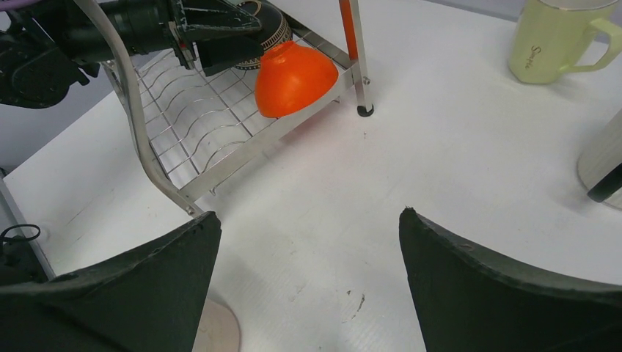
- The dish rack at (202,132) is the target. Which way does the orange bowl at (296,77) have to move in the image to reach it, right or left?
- Left
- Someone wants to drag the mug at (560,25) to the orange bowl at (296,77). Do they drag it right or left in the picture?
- Left
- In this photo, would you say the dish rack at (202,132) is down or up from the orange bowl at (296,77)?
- Down
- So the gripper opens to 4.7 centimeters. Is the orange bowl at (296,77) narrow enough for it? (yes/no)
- No
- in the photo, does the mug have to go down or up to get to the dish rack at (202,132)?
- Down
